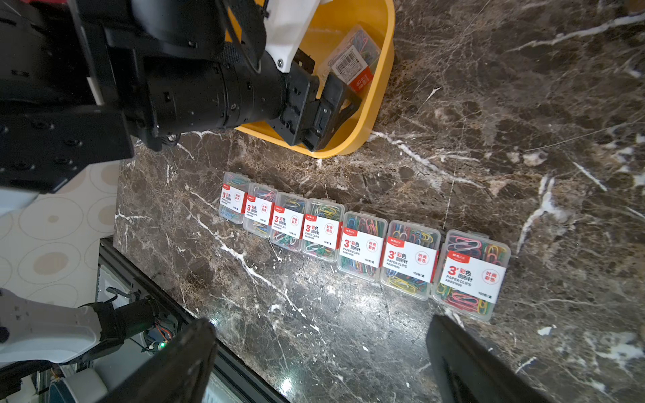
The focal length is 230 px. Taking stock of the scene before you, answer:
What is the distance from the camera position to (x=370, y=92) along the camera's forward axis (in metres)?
0.21

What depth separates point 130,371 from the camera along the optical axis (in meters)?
0.58

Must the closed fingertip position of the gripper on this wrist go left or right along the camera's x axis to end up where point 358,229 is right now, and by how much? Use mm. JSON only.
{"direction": "right", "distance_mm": 43}

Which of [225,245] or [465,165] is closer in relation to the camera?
[465,165]

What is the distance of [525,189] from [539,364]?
5.97 inches

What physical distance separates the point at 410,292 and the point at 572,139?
191mm

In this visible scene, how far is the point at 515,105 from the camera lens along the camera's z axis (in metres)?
0.21

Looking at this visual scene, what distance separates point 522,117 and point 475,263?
0.14 metres

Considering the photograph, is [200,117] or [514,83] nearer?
[200,117]

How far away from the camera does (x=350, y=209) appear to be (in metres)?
0.29

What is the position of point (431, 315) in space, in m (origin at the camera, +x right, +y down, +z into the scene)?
(0.122, 0.120, 0.251)

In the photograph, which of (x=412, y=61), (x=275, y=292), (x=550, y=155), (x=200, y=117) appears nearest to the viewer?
(x=200, y=117)

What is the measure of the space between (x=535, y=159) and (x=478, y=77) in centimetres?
9.0

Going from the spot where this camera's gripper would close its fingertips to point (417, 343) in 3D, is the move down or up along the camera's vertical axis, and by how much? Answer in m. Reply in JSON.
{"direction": "down", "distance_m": 0.102}

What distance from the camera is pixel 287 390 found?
0.35 metres

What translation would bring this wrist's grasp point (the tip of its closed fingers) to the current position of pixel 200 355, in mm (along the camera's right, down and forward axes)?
(-46, 4, -10)

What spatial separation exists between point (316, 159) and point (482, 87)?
0.20m

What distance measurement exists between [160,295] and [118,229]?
0.24m

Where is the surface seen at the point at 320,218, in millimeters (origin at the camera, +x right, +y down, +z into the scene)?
(-1, 22, 284)

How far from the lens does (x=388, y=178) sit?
268 millimetres

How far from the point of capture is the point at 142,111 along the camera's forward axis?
13.6cm

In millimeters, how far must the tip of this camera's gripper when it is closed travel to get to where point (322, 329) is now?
251

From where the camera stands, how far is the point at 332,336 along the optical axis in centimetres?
30.9

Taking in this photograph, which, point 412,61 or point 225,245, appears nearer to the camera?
point 412,61

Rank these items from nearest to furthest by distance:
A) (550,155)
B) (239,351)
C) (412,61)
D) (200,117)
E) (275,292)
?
(200,117) < (550,155) < (412,61) < (275,292) < (239,351)

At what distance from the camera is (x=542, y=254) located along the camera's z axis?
0.675ft

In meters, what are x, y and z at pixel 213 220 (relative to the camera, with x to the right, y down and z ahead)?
(-0.200, 0.034, 0.418)
